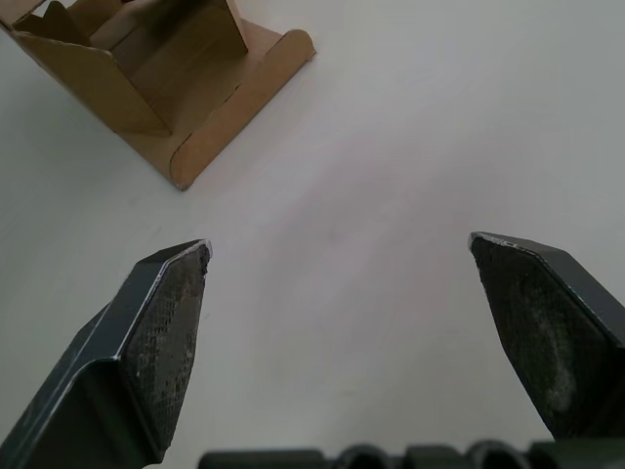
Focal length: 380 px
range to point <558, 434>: 7 cm
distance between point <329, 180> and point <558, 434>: 12 cm
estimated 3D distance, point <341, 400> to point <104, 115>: 18 cm
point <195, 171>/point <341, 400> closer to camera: point <341, 400>
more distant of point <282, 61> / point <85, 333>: point <282, 61>
